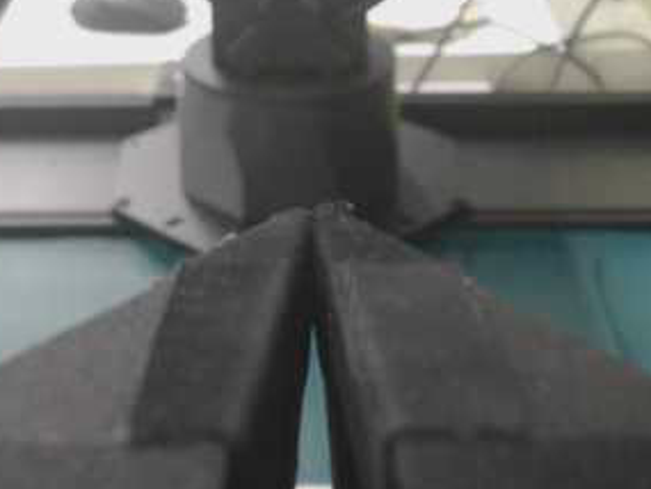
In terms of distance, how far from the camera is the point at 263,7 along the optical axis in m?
0.733

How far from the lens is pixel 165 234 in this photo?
75.9 centimetres

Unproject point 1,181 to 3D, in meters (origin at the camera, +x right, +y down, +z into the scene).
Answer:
(-0.185, -0.036, 0.844)

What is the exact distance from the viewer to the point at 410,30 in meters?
1.137

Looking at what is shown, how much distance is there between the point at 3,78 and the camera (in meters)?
1.125

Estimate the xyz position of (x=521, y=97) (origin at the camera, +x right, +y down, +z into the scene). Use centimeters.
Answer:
(12.2, -9.1, 92.4)

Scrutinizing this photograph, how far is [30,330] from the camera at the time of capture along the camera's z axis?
708mm

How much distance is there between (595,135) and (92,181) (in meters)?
0.306

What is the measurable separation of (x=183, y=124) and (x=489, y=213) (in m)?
0.174

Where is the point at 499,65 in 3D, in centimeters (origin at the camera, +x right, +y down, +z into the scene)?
(12.9, -13.3, 110.4)

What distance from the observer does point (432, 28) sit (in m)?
1.144

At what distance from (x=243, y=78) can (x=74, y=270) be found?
13.1 centimetres

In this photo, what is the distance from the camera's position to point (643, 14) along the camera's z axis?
121.2 centimetres

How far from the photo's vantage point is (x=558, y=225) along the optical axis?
80.7cm

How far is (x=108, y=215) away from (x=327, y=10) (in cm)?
16.9

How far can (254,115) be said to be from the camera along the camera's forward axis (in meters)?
0.742
